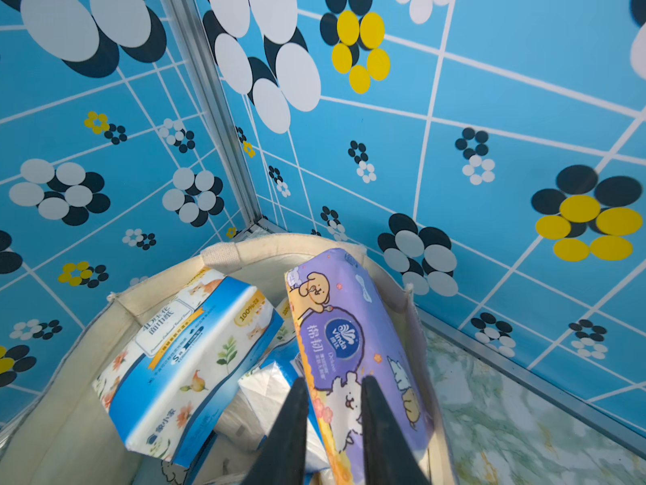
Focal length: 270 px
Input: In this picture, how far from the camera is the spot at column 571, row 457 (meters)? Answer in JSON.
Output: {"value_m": 0.379}
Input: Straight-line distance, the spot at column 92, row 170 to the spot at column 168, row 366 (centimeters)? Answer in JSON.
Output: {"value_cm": 42.7}
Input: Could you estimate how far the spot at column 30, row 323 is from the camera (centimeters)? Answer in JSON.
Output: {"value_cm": 48.6}
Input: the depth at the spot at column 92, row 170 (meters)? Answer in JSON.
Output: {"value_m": 0.467}
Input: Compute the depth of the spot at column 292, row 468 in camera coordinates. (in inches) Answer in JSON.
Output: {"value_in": 2.6}
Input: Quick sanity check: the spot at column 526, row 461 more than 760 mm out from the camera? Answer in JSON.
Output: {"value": false}
